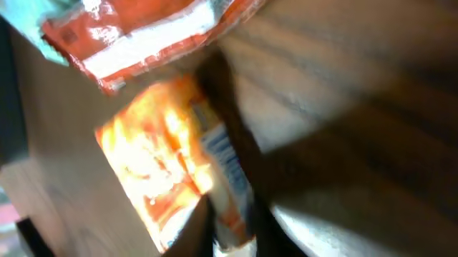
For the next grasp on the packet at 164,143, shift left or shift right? Easy: left.
